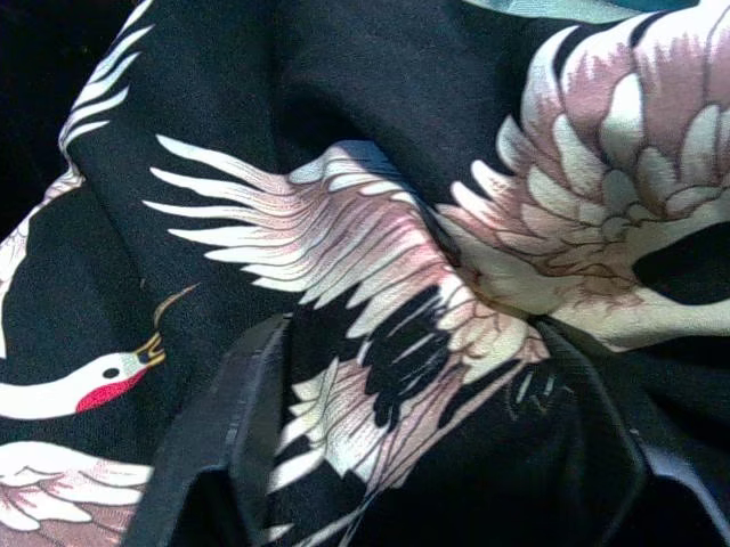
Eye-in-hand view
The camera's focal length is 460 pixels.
the spot at <343, 21> distance from viewpoint - 10.1 cm
more distant: the spot at <185, 392> or the spot at <616, 525> - The spot at <185, 392>
the spot at <295, 468> z-depth - 9.3 cm
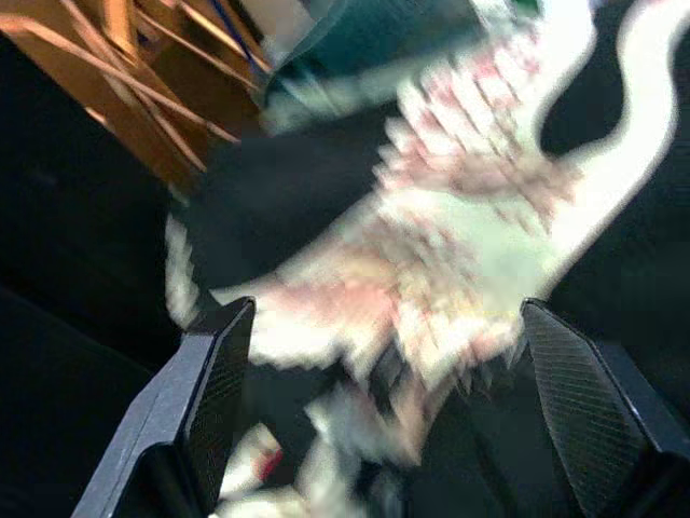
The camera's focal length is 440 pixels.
the spot at <201, 339> distance from viewpoint - 8.5 cm
more distant: the spot at <342, 231> or the spot at <348, 474> - The spot at <342, 231>
the spot at <368, 447> z-depth - 13.2 cm
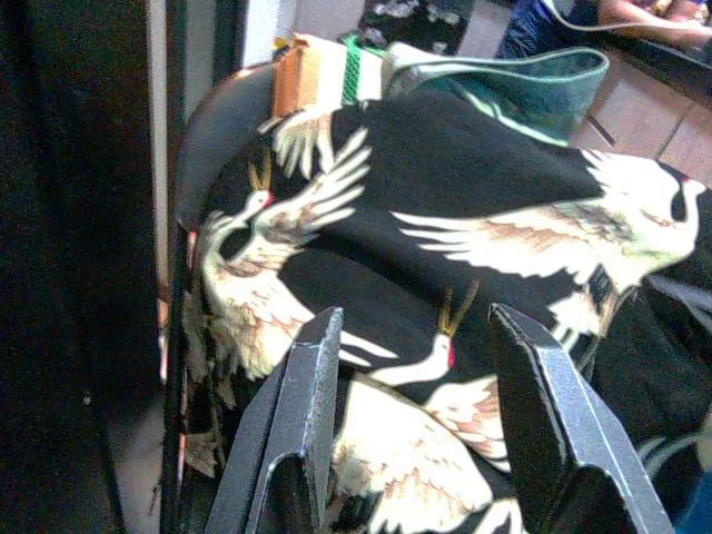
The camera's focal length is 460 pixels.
the spot at <593, 154> distance from viewpoint - 27.5 cm
more distant: the spot at <204, 219> or the spot at <574, 167> - The spot at <204, 219>
the spot at <565, 374> z-depth - 8.0 cm
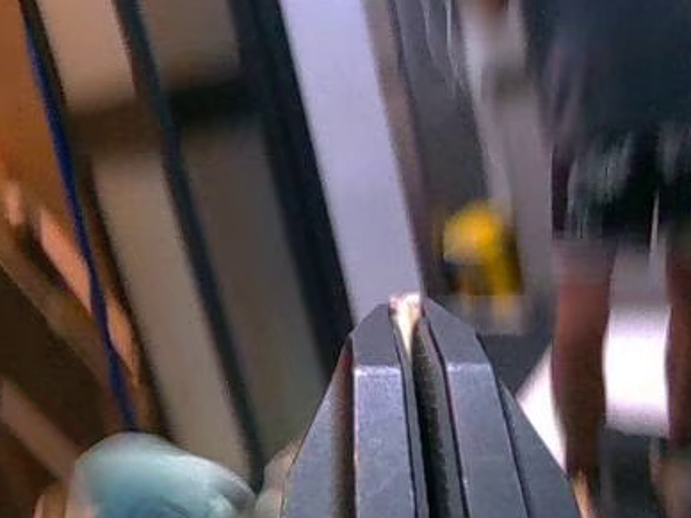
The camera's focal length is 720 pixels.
the spot at <545, 123> distance from viewpoint - 112.2 cm
more distant: the spot at <602, 267> or the spot at <424, 401> - The spot at <602, 267>
the spot at <515, 438> z-depth - 8.2 cm
